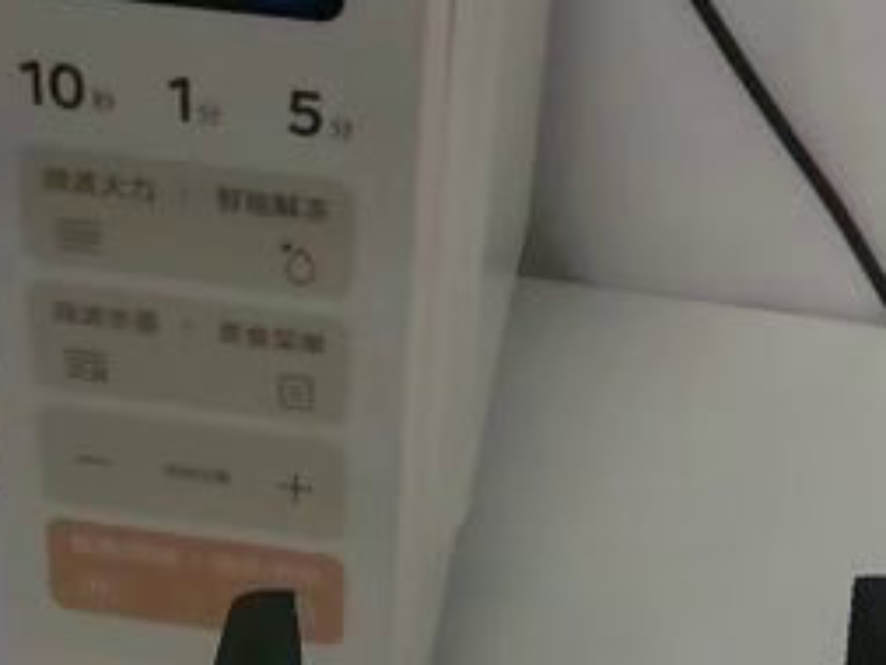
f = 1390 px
What's the physical length of the button at pixel x=110, y=460?
=> 59 millimeters
